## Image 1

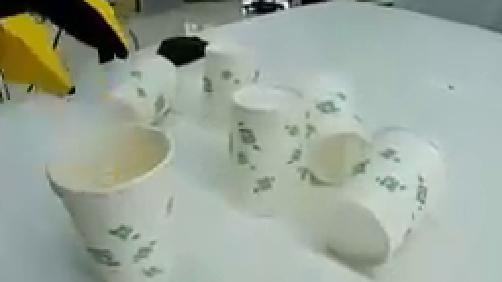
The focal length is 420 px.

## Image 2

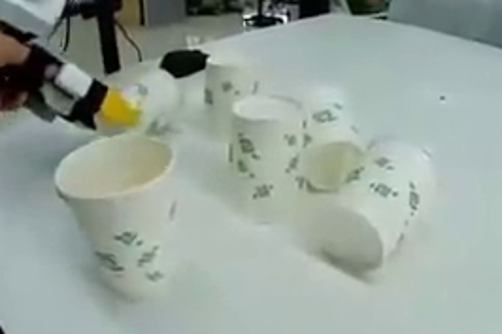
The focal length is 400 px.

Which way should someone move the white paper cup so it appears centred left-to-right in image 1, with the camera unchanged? Right.
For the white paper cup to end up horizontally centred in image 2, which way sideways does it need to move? Left.
